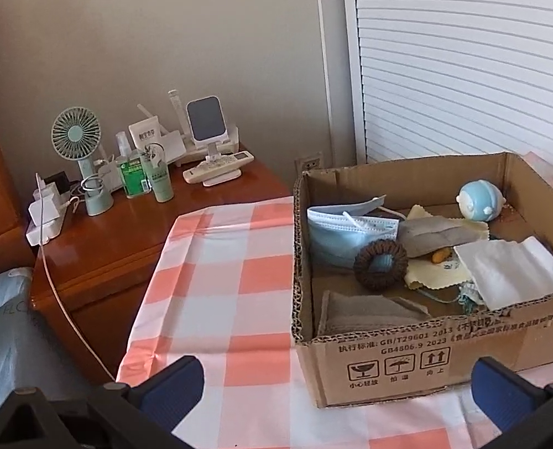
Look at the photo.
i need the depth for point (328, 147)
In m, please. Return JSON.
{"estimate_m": 1.155}
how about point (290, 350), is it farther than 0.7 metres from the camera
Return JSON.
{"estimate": false}
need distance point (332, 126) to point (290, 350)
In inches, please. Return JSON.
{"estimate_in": 34.4}
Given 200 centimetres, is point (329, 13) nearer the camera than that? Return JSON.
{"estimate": true}
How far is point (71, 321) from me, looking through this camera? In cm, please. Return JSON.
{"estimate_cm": 59.9}
